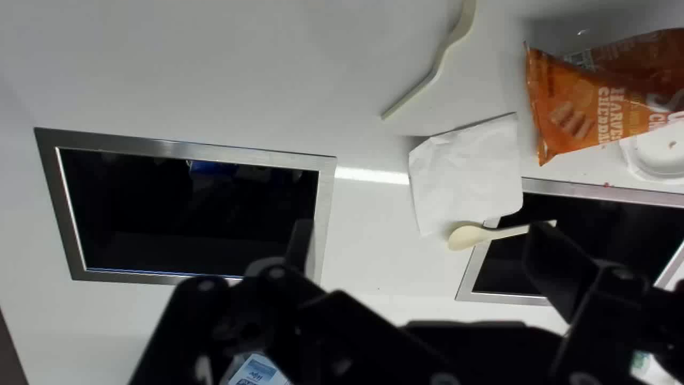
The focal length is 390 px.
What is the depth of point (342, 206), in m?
0.441
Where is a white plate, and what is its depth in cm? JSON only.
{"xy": [653, 155], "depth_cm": 43.2}
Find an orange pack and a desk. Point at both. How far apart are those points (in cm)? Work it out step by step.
Orange pack: pixel (593, 104), depth ≈ 32.8 cm
Desk: pixel (214, 64), depth ≈ 35.8 cm
Difference across the image ≈ 33.0 cm
Depth difference = 35.8 - 32.8 = 3.0 cm
Straight-line distance = √(difference across the image² + depth difference²) = √(33.0² + 3.0²) = 33.1 cm
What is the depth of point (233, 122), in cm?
38.6
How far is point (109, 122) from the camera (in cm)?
37.9
